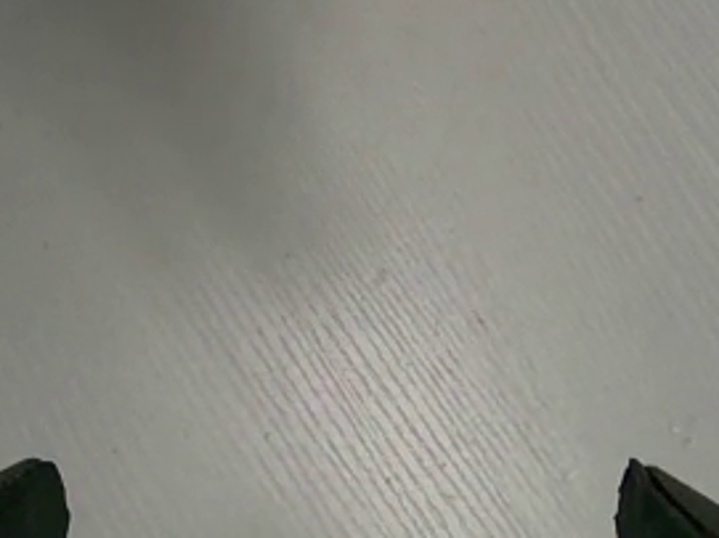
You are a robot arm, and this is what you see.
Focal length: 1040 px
Q: If you measured straight from the spot at pixel (x=51, y=385) to the spot at pixel (x=608, y=245) with a ruler, what would you get? (in mm) No need to be exact. Digits only.
A: 177
Q: distance from camera to the spot at pixel (x=648, y=457)? (in mm) No need to be exact. Digits only.
A: 315
Q: how far is it the table at (x=383, y=253) to the spot at pixel (x=473, y=406)
(in mm) No need to be exact. Digits only.
A: 55
Q: Is the spot at pixel (x=306, y=33) out past 500 millimeters from the camera?
A: Nope.
Q: What's the depth of the table at (x=383, y=253) in this frame? (in mm) No need to be exact. Digits only.
A: 325
Q: What's the depth to the spot at pixel (x=473, y=406)? (in mm) No need to be exact. Digits only.
A: 314
Q: Tell me the distance from the viewpoint to the spot at pixel (x=51, y=385). (in mm) No need to be exact. Digits only.
A: 302
Q: How long would a straight line from the spot at pixel (x=176, y=189) to the spot at pixel (x=319, y=96) be? (in mm) No need to be exact. Digits only.
A: 55
